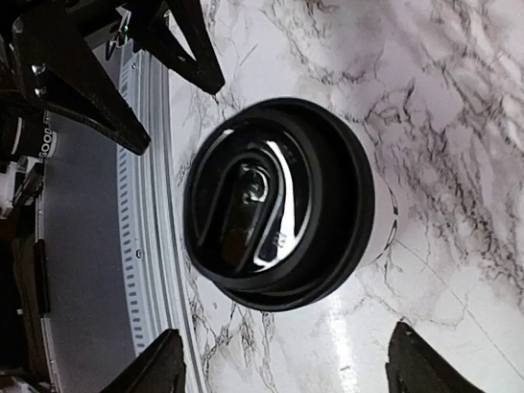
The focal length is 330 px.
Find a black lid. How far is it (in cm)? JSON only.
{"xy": [278, 203], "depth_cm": 10.7}
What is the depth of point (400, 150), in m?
0.215
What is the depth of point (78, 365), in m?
0.436
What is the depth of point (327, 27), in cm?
26.5
